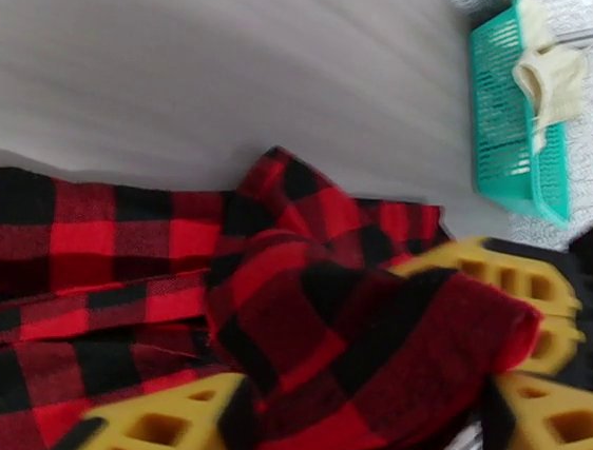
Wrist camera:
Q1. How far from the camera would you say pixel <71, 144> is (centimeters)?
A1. Maybe 22.8cm.

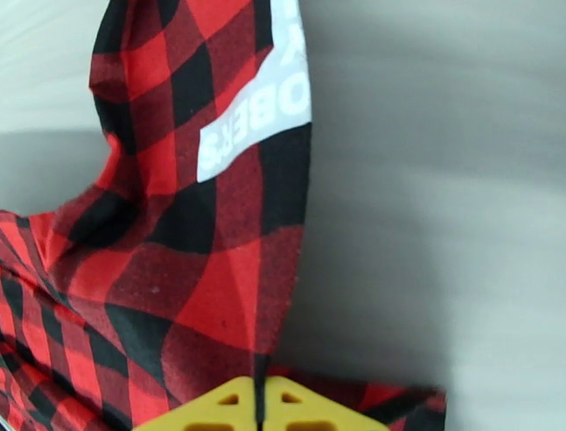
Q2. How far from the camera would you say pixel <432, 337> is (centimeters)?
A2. Maybe 16.2cm.

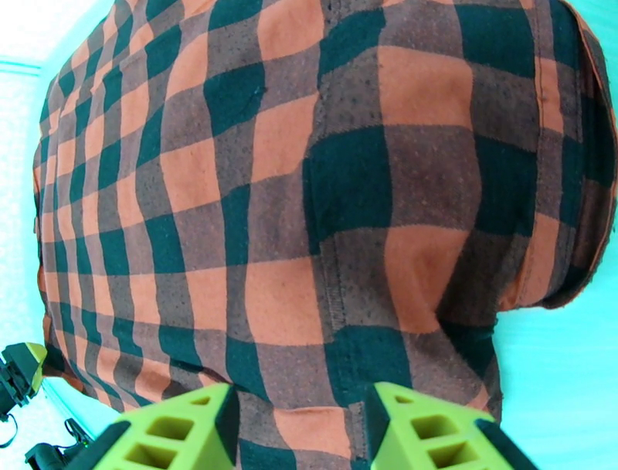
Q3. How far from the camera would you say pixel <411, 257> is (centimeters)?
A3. Maybe 12.8cm.

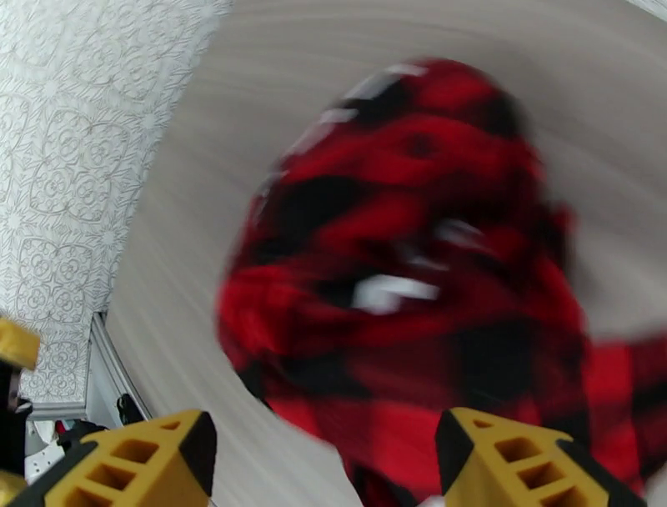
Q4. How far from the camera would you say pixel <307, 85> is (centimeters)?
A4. Maybe 31.7cm.

